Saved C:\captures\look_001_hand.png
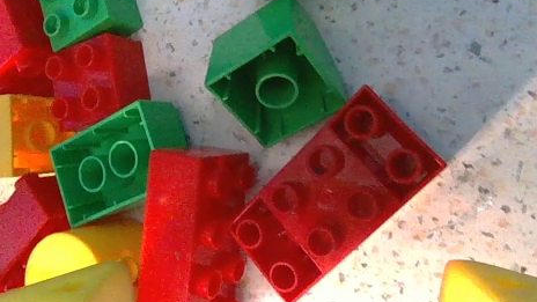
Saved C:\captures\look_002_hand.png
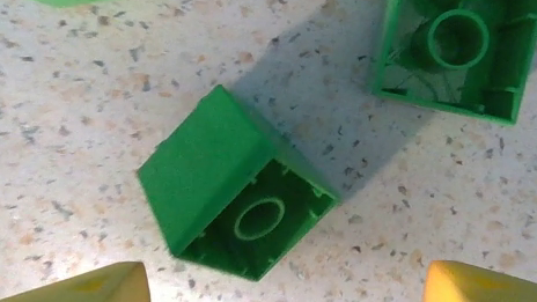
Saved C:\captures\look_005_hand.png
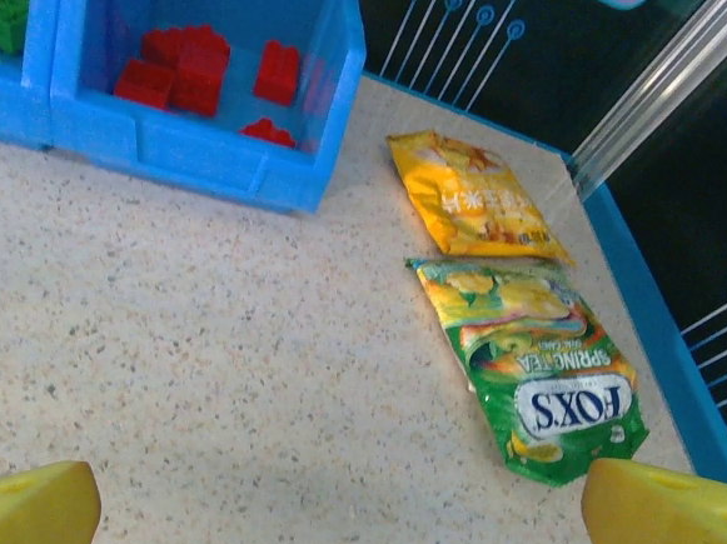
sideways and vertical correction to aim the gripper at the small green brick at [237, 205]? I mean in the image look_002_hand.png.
left 0.011 m / up 0.007 m
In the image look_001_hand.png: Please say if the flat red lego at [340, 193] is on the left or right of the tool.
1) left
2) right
2)
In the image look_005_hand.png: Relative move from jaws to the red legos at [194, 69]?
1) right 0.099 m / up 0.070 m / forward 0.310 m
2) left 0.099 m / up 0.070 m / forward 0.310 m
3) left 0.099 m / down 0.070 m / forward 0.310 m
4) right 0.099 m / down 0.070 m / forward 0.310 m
2)
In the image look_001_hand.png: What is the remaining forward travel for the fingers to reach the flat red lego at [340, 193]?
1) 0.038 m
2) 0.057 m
1)
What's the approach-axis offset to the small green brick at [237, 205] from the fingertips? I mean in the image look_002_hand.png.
0.018 m
